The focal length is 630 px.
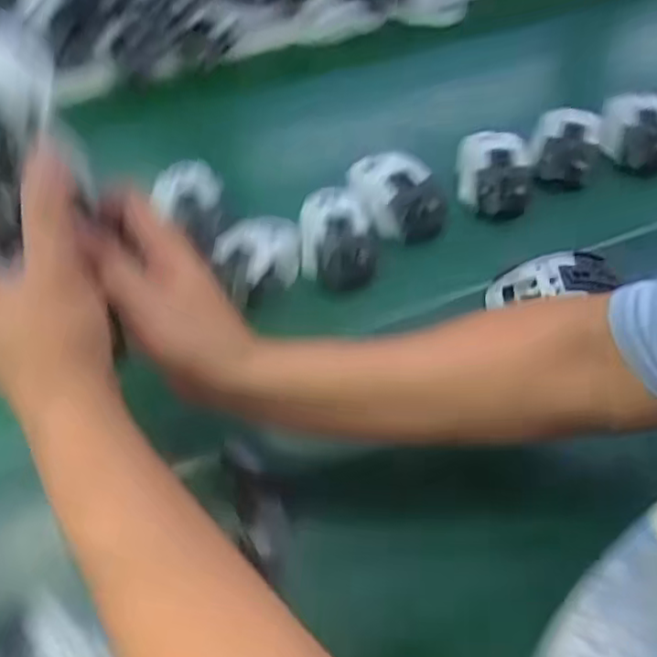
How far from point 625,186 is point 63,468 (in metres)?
0.567

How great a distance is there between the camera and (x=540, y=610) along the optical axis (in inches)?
16.49

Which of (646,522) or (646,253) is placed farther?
(646,253)

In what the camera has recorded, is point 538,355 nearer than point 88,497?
No

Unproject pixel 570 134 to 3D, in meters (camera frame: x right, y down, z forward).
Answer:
(0.235, -0.188, 0.610)

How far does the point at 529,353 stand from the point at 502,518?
15.4cm

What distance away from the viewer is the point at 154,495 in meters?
0.294

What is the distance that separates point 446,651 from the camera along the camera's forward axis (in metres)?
0.417

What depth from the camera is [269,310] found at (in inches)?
21.86

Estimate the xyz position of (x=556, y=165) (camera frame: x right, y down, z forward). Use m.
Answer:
(0.218, -0.156, 0.600)

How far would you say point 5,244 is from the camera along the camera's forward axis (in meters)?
0.316

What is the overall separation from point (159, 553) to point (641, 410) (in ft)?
0.926

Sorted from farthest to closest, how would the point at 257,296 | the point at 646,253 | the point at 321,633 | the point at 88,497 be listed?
1. the point at 646,253
2. the point at 257,296
3. the point at 321,633
4. the point at 88,497

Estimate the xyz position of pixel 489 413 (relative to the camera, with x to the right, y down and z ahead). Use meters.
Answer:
(0.097, 0.051, 0.379)

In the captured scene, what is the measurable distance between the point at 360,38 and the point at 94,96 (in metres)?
0.397

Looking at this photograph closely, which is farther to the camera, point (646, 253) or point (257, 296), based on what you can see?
point (646, 253)

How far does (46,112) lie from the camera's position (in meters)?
0.327

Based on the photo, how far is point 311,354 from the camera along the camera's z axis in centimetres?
36.7

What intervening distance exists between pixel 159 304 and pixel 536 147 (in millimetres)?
428

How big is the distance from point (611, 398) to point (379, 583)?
0.645ft

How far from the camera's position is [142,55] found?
2.557 feet

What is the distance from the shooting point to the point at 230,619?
279 mm

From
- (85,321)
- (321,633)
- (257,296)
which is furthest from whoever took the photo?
(257,296)
